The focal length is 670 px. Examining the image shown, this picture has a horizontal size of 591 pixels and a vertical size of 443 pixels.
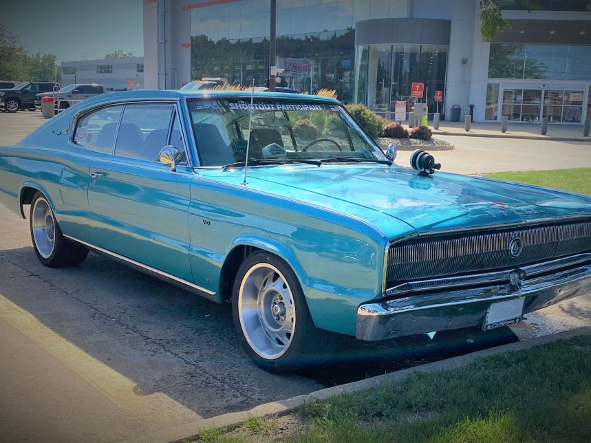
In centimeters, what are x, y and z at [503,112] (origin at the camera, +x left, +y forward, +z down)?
(-1303, 4153, -682)

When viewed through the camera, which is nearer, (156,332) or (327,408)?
(327,408)

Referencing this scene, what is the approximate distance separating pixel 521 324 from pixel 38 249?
4.58 meters

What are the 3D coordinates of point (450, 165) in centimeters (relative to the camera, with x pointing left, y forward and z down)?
(-391, 1681, -141)

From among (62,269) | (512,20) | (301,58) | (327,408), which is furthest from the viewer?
(301,58)

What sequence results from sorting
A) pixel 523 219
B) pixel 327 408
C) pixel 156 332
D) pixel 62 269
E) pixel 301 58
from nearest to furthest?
pixel 327 408 → pixel 523 219 → pixel 156 332 → pixel 62 269 → pixel 301 58

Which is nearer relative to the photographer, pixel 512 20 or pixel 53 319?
pixel 53 319

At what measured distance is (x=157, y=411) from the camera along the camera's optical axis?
3.62 m

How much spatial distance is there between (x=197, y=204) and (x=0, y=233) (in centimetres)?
453

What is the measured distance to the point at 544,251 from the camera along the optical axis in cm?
421

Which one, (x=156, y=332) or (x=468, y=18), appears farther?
(x=468, y=18)

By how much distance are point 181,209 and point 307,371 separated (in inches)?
55.7

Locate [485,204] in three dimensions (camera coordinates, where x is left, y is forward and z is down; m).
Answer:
(-1.17, 4.09, -0.10)

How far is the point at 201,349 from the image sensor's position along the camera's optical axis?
4.57 meters

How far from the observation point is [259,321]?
4250 millimetres

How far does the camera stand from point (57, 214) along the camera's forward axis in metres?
6.14

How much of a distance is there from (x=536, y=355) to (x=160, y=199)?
108 inches

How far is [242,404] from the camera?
3.72 m

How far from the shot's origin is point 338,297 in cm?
359

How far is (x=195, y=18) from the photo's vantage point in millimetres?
57913

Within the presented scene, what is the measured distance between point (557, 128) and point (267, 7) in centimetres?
2451

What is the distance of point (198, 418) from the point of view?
139 inches

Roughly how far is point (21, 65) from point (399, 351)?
61838 millimetres
